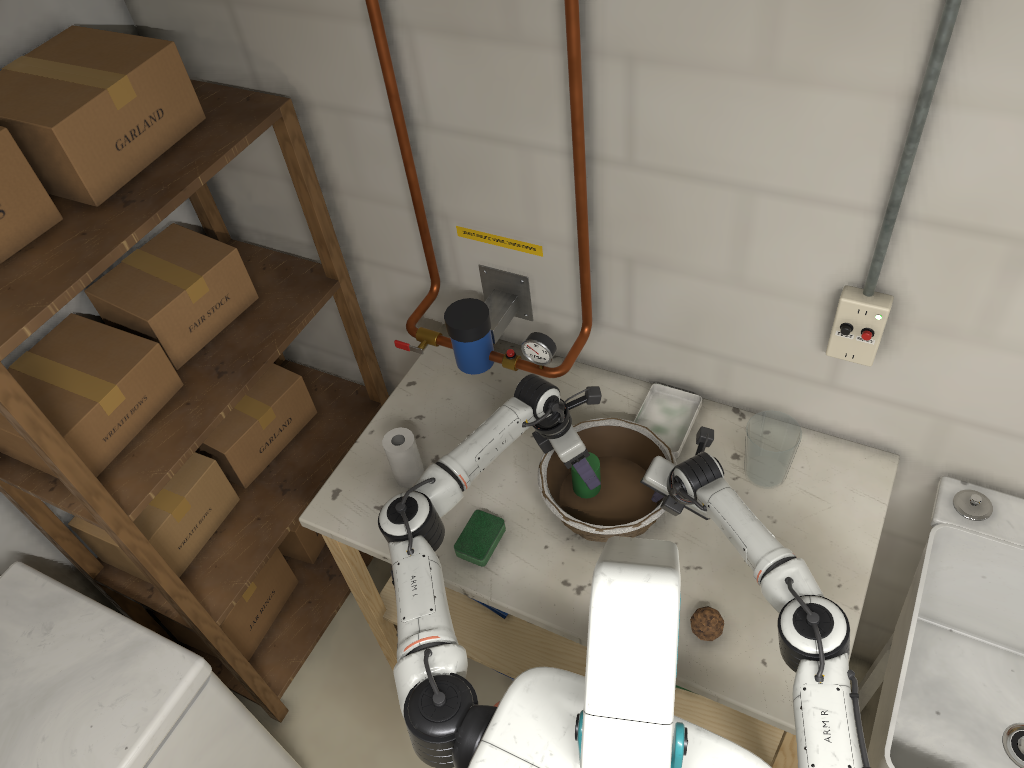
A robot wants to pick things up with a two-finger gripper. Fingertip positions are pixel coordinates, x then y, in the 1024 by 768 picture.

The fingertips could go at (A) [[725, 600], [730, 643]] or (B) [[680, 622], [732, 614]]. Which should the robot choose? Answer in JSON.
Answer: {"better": "B", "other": "misses"}

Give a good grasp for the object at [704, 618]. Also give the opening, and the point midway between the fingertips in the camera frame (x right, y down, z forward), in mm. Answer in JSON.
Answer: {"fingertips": [[704, 601], [711, 644]], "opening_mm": 78, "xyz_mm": [330, 402, 1403]}

